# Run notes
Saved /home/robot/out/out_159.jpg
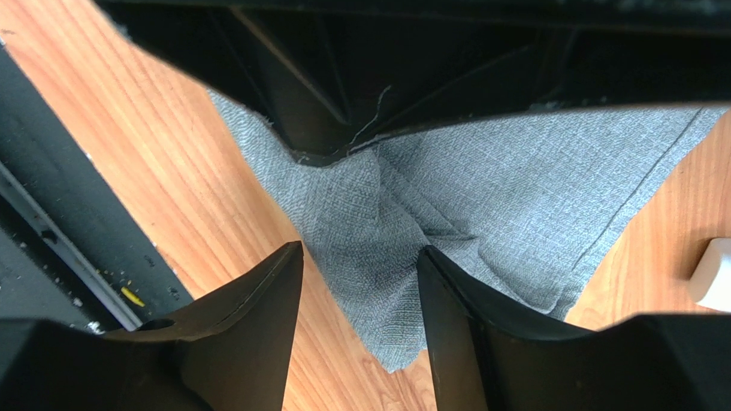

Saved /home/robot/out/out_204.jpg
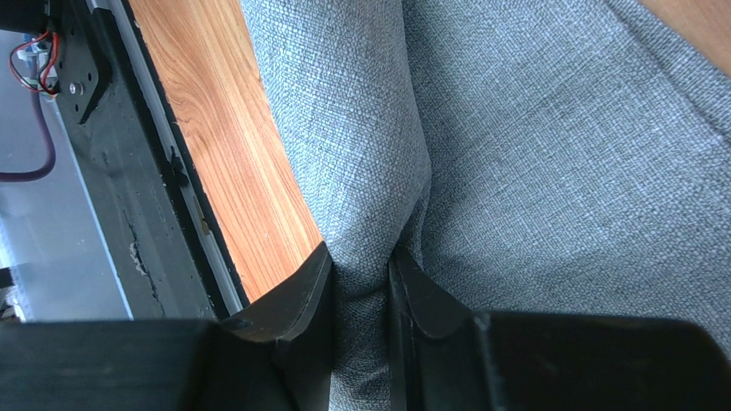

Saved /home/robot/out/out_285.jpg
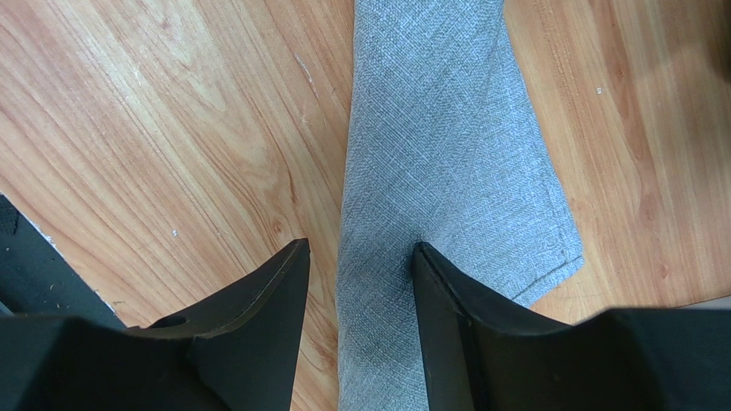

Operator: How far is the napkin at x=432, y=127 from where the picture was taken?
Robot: 0.147m
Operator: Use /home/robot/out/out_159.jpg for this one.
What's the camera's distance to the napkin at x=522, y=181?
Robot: 0.169m
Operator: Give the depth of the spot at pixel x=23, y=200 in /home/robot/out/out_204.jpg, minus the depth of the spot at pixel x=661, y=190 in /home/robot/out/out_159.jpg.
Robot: 0.293m
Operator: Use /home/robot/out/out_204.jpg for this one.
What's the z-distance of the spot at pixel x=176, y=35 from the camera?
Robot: 0.224m
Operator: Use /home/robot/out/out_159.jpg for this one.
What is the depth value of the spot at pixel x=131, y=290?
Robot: 0.176m
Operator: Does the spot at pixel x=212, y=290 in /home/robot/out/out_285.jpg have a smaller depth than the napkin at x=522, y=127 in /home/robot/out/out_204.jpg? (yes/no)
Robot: no
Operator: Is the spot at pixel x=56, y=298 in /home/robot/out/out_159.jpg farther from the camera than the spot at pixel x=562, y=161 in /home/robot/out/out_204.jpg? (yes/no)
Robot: yes
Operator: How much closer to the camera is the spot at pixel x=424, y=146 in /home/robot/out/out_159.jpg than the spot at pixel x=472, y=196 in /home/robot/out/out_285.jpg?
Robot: 0.038m
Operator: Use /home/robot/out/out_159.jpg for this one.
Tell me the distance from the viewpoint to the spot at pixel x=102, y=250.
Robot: 0.166m
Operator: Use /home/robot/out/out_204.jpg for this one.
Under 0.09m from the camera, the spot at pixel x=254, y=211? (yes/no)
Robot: no
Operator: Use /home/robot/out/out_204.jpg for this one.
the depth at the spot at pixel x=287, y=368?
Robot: 0.063m
